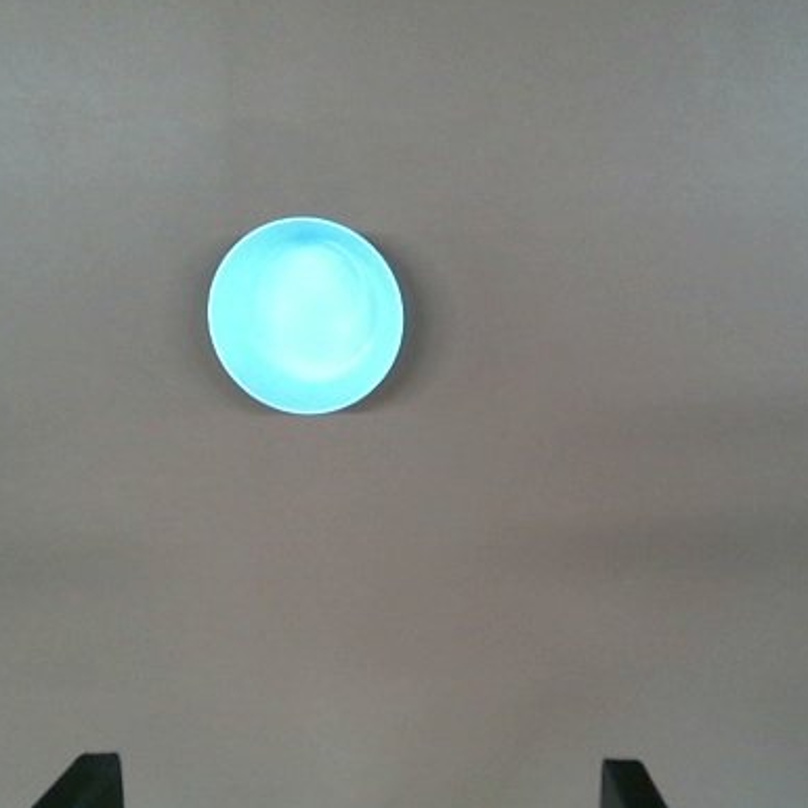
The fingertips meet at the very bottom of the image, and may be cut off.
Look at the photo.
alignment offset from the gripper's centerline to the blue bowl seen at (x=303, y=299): left: 6.5 centimeters, then up: 13.6 centimeters
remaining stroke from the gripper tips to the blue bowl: 39.3 centimeters
